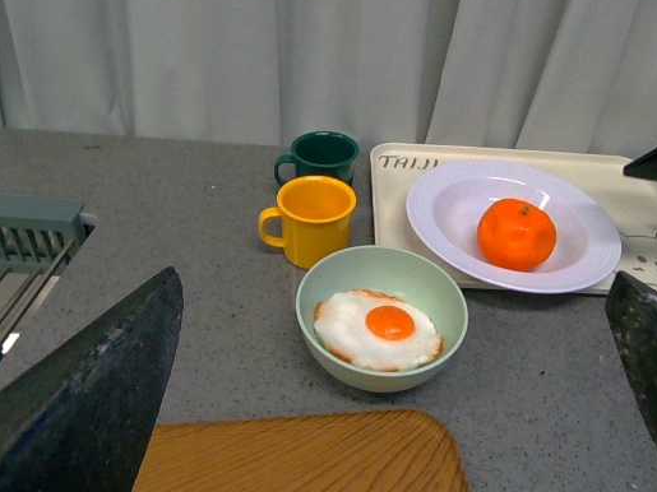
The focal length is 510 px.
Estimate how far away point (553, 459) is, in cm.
35.9
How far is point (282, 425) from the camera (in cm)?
36.0
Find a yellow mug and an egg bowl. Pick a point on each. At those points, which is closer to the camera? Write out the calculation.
Yellow mug: at (314, 208), depth ≈ 53.0 cm
Egg bowl: at (393, 272), depth ≈ 46.1 cm
Comparison: 46.1 < 53.0
Closer: egg bowl
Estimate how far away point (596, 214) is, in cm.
57.3
